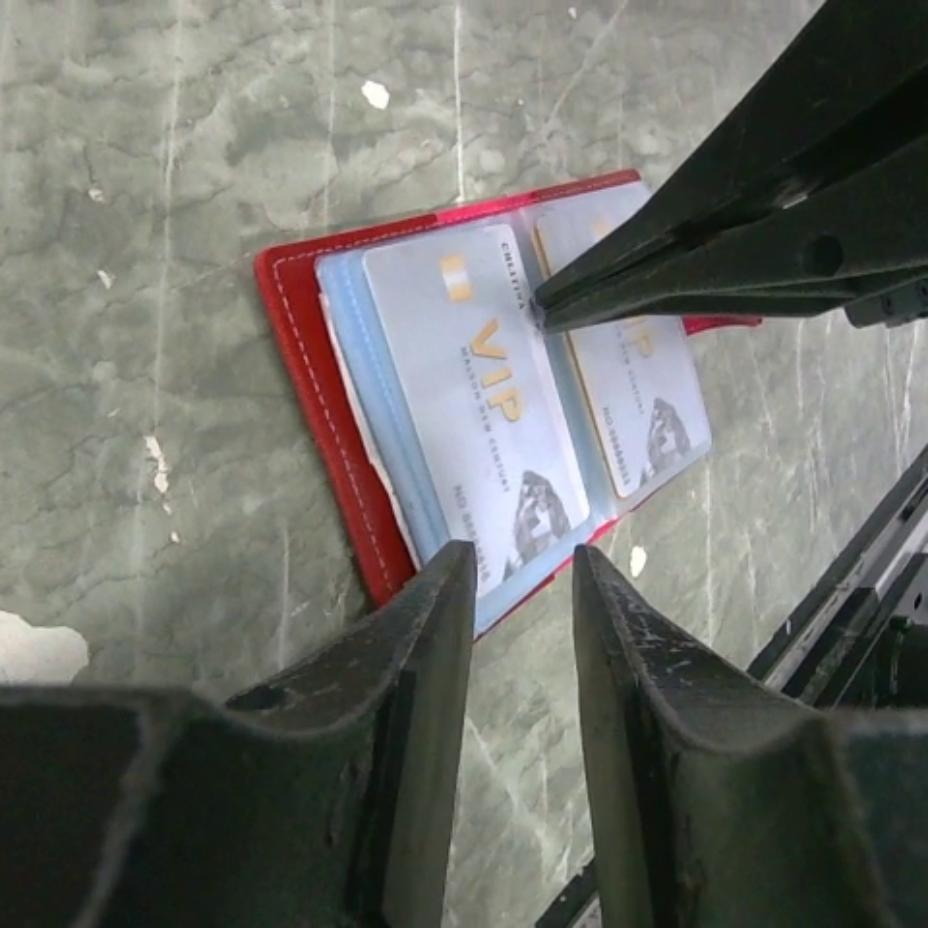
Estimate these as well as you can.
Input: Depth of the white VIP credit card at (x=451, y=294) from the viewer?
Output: 185 millimetres
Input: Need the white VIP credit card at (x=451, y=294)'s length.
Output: 86 millimetres
